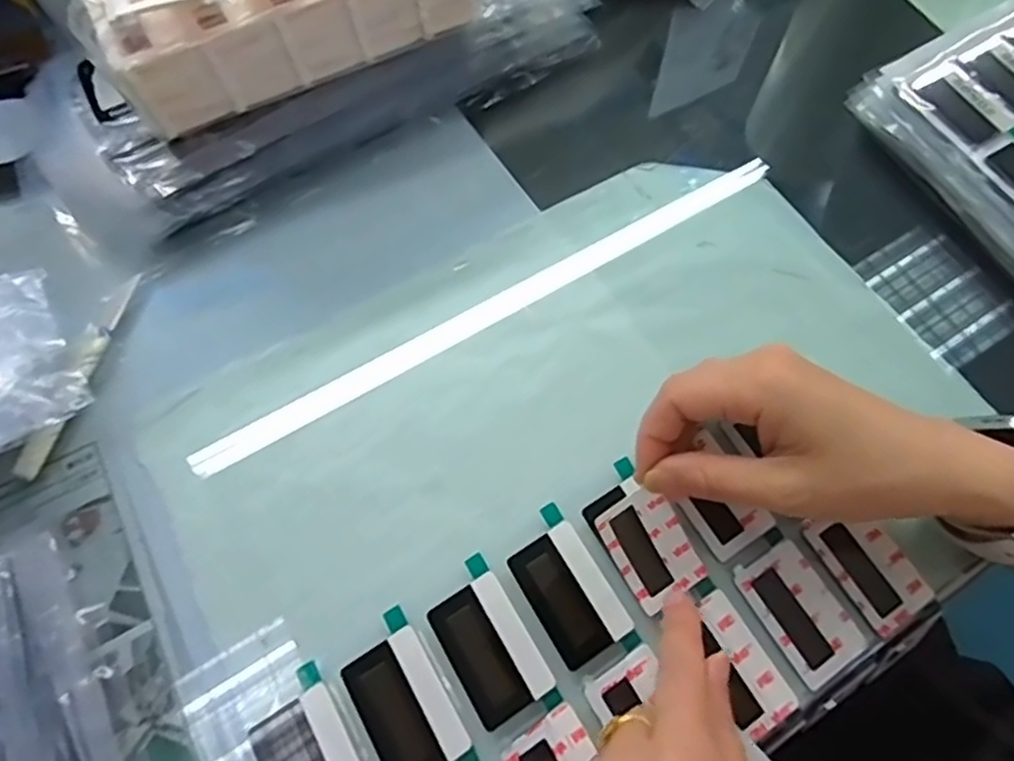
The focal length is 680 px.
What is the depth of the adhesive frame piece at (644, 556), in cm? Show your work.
Opposite edges: (625, 482), (685, 591)
Actual span: about 5.6 cm
Apparent span = sqrt((685 - 625)^2 + (591 - 482)^2) = 124 px
Depth = focal length * actual span / apparent span = 680 * 5.6 / 124 = 30.7 cm
